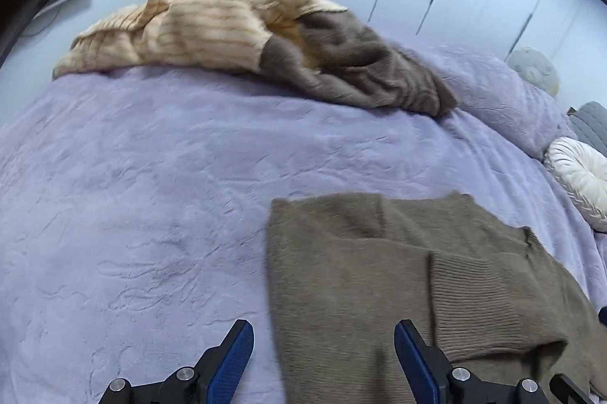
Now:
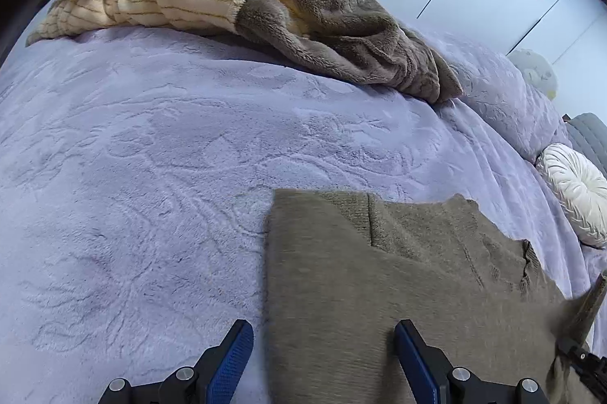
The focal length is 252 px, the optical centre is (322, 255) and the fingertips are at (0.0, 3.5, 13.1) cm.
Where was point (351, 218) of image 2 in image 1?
[363, 211]
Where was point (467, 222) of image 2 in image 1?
[463, 211]
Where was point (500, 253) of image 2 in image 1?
[499, 237]
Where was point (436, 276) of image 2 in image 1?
[436, 252]
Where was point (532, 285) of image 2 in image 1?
[536, 265]
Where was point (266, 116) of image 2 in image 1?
[295, 141]
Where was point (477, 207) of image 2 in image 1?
[472, 199]
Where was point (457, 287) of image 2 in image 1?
[455, 261]
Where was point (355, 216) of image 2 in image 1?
[366, 210]
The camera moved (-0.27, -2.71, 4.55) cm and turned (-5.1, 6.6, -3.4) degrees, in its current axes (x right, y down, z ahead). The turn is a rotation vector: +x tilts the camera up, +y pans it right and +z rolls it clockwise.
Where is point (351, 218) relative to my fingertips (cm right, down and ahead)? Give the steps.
In image 1: (363, 211)
Lens distortion: small
With the camera's turn undone = (363, 211) rotated by (5.1, -6.6, 3.4) degrees = (337, 190)
Parallax in y = 190 - 218 = -28 px
Pixels from centre = 190 - 255 = -65 px
Depth = (focal length * move down - pixels from centre * move ahead) / parallax = (252 * (-2.71) - (-65) * 4.55) / (-28) = (-682.92 - (-295.75)) / (-28) = -387.17 / (-28) = 13.8 cm
Right of the camera = (x - centre x) * depth / focal length = (351 - 322) * 13.8 / 252 = 1.6 cm
Down from the camera = (y - centre y) * depth / focal length = (218 - 255) * 13.8 / 252 = -2.0 cm
Offset = (right, down, depth) - fingertips = (1.6, -2.0, 13.8) - (0.0, 3.5, 13.1) = (1.6, -5.5, 0.7) cm
Would the fingertips close on that exact spot? no
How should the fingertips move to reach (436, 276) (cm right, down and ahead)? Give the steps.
In image 1: (436, 252)
Lens distortion: small
With the camera's turn undone = (436, 252) rotated by (5.1, -6.6, 3.4) degrees = (404, 236)
Parallax in y = 236 - 276 = -40 px
Pixels from centre = 236 - 255 = -19 px
Depth = (focal length * move down - pixels from centre * move ahead) / parallax = (252 * (-2.71) - (-19) * 4.55) / (-40) = (-682.92 - (-86.45)) / (-40) = -596.47 / (-40) = 14.9 cm
Right of the camera ~ 7.3 cm
Down from the camera ~ 1.4 cm
Offset = (right, down, depth) - fingertips = (7.3, 1.4, 14.9) - (0.0, 3.5, 13.1) = (7.3, -2.1, 1.8) cm
Would the fingertips close on that exact spot? no
